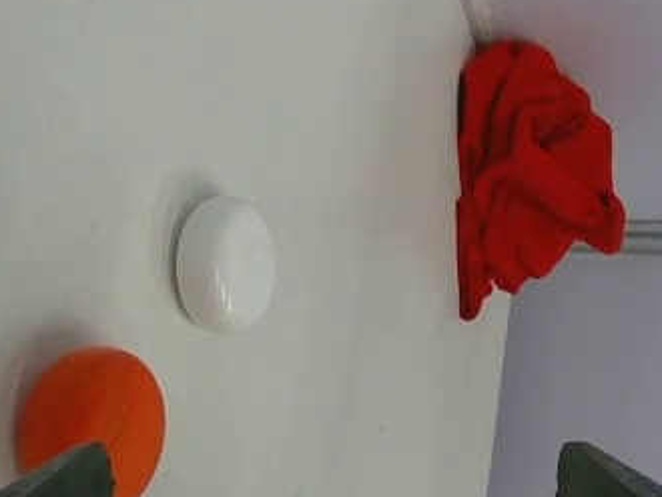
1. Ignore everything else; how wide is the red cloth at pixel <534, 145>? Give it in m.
roughly 0.118 m
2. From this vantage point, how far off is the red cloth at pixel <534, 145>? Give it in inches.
23.9 in or so.
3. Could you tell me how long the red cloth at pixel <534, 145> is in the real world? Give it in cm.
Best guess, 18.8 cm.
